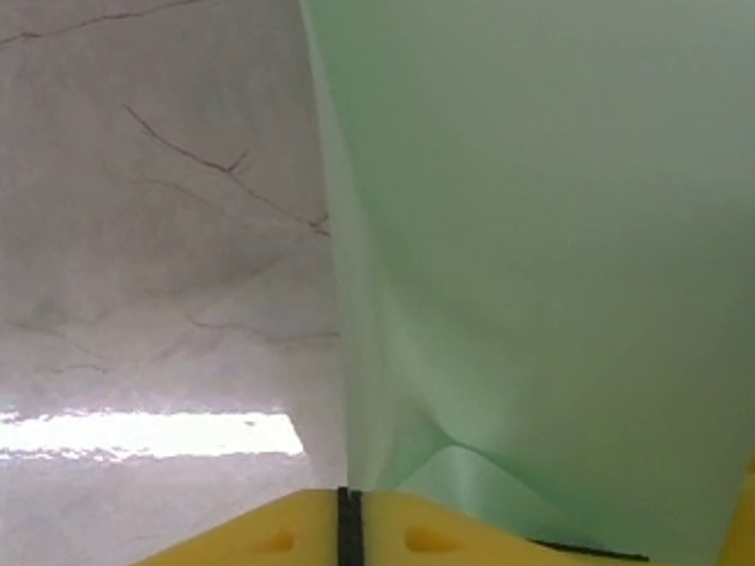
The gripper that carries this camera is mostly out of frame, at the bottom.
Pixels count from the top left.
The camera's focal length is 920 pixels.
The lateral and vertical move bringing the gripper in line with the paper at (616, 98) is 1.5 inches right and 1.1 inches up.
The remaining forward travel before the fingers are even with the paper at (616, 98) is 2.2 inches.
